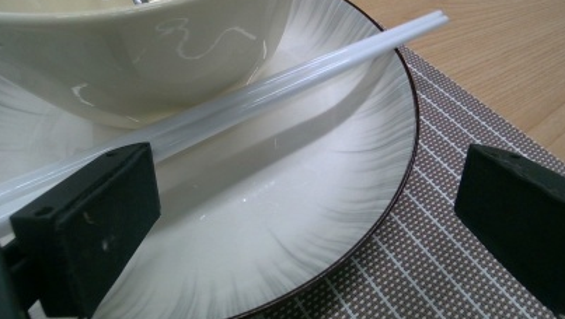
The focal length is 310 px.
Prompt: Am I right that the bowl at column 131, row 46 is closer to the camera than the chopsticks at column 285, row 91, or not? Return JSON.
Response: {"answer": true}

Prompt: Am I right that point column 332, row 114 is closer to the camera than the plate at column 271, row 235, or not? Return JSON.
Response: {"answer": false}

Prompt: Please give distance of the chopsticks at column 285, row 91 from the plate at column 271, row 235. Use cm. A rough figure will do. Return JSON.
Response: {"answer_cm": 5}

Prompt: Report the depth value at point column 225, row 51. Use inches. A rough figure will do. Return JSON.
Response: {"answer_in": 3}

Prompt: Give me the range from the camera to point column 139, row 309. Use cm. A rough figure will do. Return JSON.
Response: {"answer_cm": 9}

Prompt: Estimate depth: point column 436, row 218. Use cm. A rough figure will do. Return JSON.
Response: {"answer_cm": 12}

